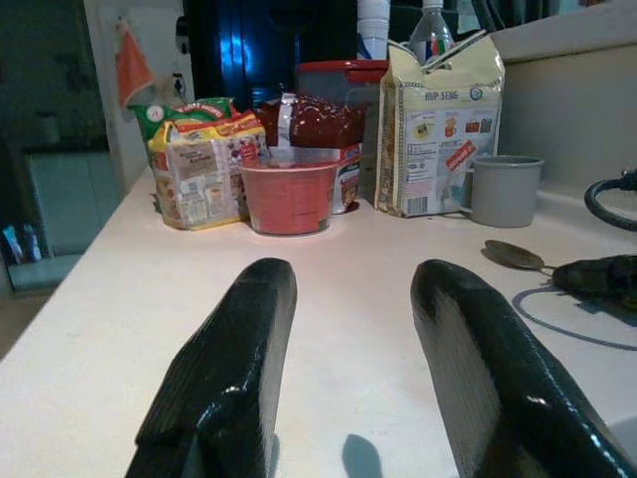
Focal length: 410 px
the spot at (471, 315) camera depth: 7.3 cm.
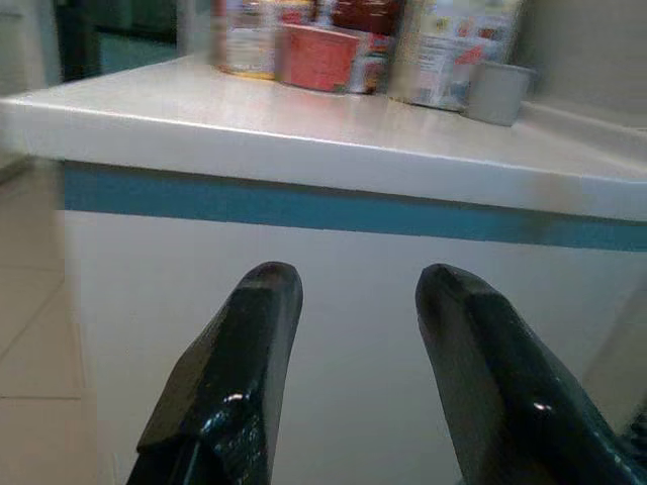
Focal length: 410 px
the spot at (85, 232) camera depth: 30.4 cm.
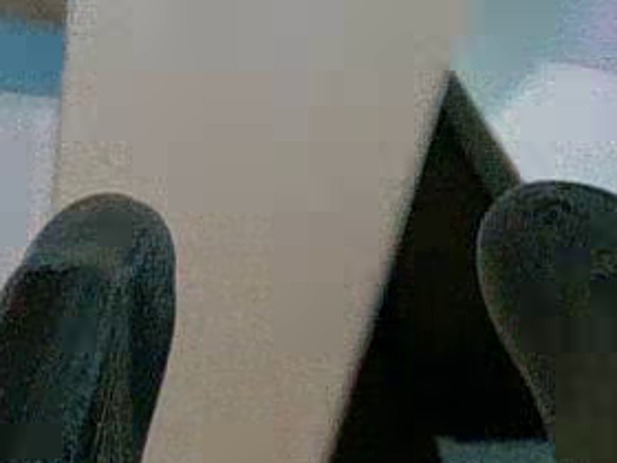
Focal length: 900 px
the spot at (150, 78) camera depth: 23.7 cm.
